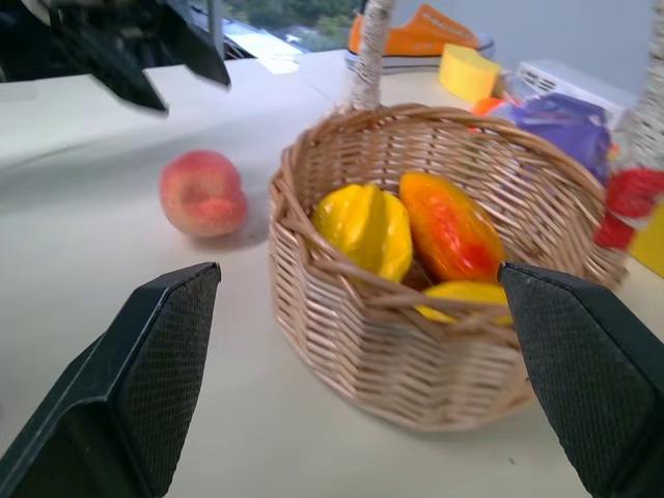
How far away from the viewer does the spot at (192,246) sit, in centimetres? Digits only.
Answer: 31.8
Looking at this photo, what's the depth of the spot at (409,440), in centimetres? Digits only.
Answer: 21.4
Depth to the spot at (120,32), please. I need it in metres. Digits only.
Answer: 0.263
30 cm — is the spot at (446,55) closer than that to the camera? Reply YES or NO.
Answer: NO.
